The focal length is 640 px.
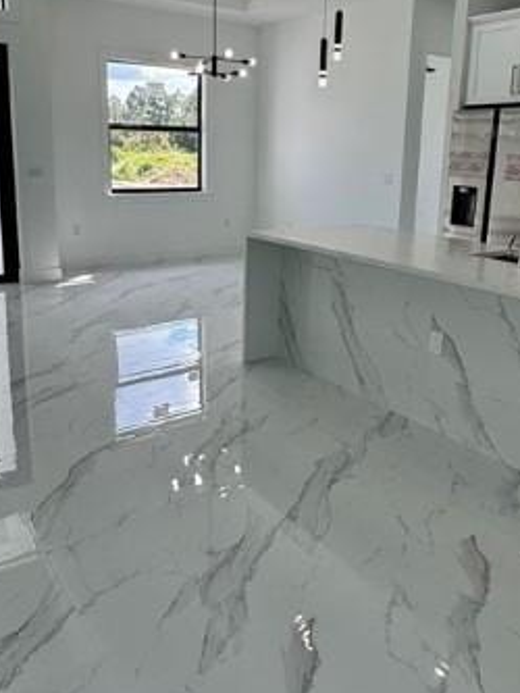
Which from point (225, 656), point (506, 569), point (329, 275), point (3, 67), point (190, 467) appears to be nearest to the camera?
point (225, 656)

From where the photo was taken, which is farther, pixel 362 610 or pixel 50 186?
pixel 50 186

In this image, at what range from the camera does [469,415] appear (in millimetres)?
3127

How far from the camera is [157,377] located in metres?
4.01

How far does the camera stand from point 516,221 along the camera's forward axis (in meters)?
4.50

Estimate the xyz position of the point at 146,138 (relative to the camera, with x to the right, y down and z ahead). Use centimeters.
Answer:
(-133, -249, 732)

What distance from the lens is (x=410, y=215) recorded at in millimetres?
6442

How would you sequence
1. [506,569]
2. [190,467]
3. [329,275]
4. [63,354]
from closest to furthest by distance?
1. [506,569]
2. [190,467]
3. [329,275]
4. [63,354]

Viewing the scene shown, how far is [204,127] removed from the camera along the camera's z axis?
25.3ft

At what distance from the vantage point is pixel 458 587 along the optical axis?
2.20m

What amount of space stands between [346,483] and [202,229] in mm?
5754

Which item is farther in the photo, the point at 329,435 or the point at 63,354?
the point at 63,354

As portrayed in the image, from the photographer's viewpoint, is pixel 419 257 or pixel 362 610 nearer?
pixel 362 610

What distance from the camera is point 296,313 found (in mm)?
4029

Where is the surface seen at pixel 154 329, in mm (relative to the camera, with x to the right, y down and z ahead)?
(-815, -162, 4986)

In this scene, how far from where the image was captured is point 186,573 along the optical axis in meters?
2.24

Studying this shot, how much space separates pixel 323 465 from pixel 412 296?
99 centimetres

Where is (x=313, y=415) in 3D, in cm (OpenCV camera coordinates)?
(29, 34, 346)

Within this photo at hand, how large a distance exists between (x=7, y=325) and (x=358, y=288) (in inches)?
118

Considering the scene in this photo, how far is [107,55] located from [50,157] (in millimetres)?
1445

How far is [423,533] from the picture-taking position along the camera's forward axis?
2.48 meters

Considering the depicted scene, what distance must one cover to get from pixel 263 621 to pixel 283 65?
7016 millimetres

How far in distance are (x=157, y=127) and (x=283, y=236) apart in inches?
177
